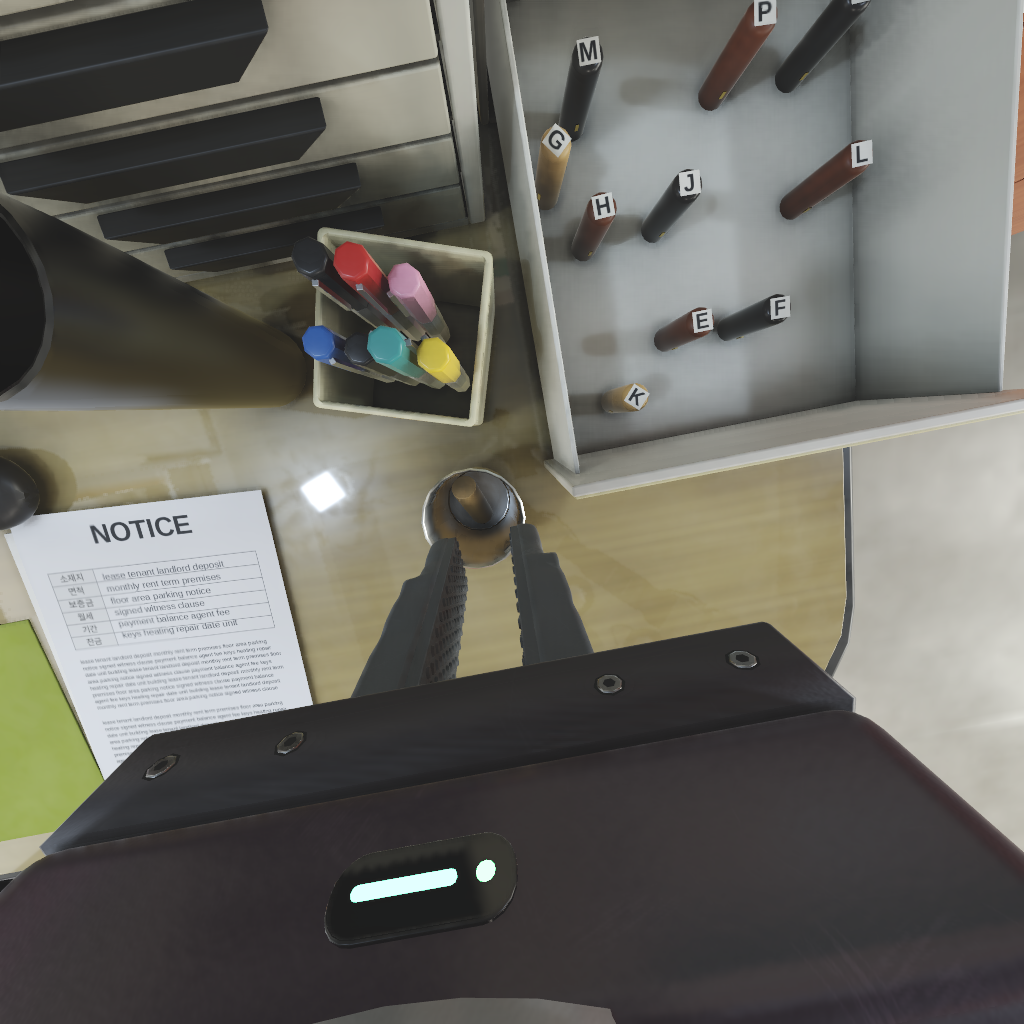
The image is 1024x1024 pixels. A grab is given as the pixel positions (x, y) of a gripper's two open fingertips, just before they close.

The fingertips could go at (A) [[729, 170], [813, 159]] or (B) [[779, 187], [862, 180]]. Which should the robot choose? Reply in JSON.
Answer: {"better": "B", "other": "finger_hits_object"}

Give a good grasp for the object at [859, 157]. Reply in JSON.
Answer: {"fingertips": [[806, 155], [834, 213]]}

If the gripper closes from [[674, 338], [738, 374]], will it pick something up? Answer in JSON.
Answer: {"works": false, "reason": "misses"}

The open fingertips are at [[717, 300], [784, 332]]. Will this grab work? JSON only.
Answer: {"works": true}

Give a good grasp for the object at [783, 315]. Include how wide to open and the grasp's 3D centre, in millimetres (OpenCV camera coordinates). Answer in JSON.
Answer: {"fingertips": [[742, 290], [756, 347]], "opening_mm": 39, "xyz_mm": [163, -132, 289]}

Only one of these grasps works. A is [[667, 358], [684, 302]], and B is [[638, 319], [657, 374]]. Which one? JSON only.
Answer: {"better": "A", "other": "slips"}

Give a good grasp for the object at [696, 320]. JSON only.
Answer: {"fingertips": [[670, 303], [690, 359]]}

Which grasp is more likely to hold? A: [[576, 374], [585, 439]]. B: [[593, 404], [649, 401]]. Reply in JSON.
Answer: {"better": "B", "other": "misses"}

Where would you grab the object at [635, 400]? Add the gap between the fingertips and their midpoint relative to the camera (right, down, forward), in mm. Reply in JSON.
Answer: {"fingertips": [[608, 379], [634, 418]], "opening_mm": 33, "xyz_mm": [78, -80, 298]}

